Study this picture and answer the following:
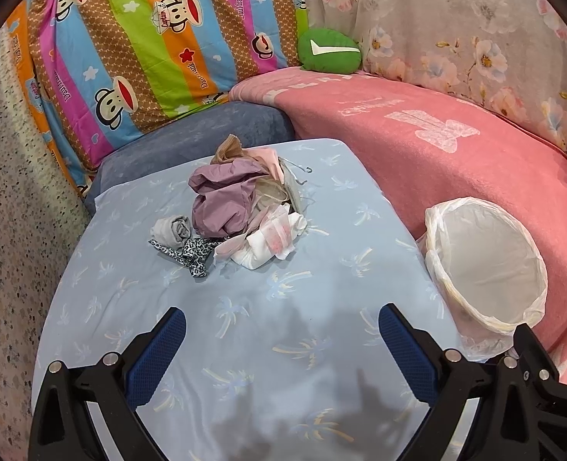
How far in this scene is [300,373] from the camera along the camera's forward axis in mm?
200

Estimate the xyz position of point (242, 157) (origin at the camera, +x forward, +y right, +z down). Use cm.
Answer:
(35.5, -6.4, -11.5)

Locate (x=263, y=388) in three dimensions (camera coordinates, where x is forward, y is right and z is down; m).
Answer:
(0.192, -0.019, 0.154)

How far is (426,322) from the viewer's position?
21.4cm

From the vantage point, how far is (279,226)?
0.280 metres

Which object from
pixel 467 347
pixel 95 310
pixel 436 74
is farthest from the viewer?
pixel 436 74

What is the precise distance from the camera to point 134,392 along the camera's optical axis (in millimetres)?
54

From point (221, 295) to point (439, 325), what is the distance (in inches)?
10.30

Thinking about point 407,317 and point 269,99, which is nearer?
point 407,317

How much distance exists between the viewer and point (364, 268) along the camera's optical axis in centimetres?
27.7

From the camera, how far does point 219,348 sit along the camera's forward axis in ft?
0.743

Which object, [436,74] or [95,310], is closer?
[95,310]

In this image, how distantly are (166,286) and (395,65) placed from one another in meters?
1.299

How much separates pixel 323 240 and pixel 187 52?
0.986 m

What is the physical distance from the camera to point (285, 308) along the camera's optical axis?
25.4 cm

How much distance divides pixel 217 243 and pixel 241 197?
0.075 metres

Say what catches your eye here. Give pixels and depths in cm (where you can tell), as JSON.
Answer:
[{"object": "light blue sheet", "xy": [278, 353], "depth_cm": 21.7}, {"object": "green cushion", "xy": [329, 51], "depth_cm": 97.9}, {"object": "white plastic bag", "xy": [484, 265], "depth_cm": 34.8}, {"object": "striped cartoon quilt", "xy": [132, 57]}]

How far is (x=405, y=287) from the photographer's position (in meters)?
0.250
